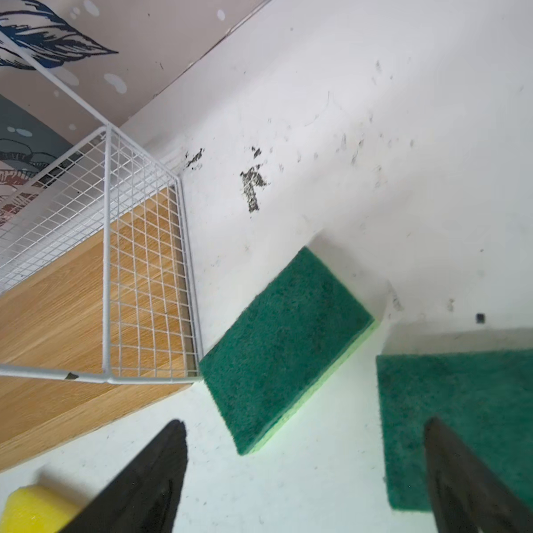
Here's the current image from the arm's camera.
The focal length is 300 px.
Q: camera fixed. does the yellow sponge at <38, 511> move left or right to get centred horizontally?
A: right
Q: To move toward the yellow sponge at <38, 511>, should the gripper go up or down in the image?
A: down
